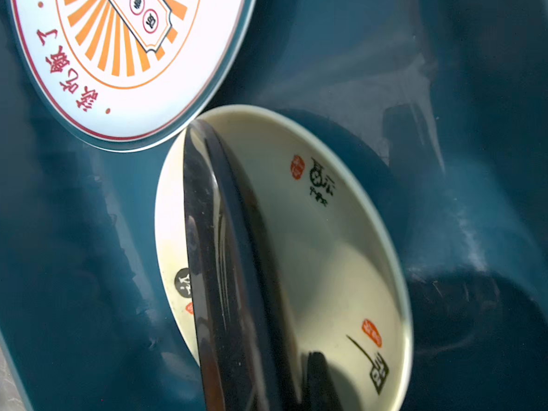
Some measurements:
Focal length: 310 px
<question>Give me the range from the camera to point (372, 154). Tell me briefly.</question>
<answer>Point (372, 154) is at a depth of 0.130 m.</answer>
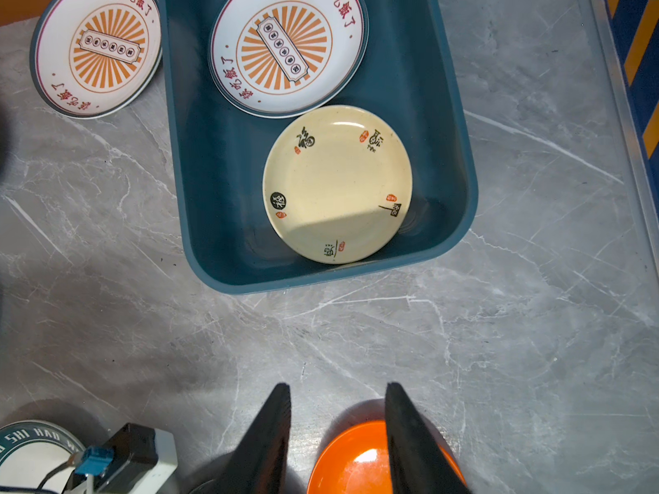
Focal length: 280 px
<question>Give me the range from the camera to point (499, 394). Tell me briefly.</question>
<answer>Point (499, 394) is at a depth of 0.265 m.</answer>
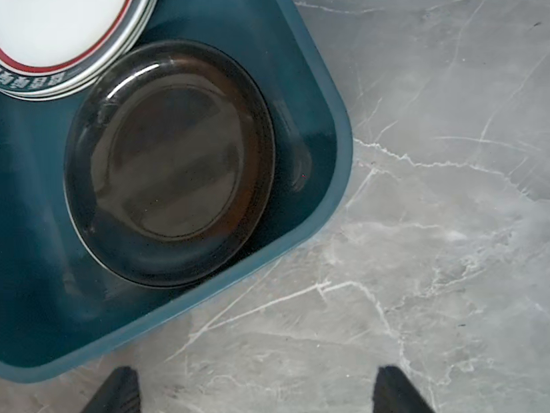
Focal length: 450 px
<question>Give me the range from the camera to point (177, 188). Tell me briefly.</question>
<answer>Point (177, 188) is at a depth of 0.303 m.</answer>
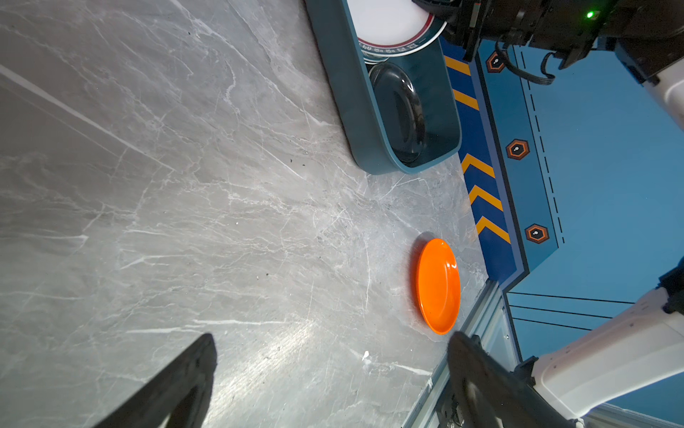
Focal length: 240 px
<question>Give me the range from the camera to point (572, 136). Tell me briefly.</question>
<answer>Point (572, 136) is at a depth of 0.500 m.</answer>
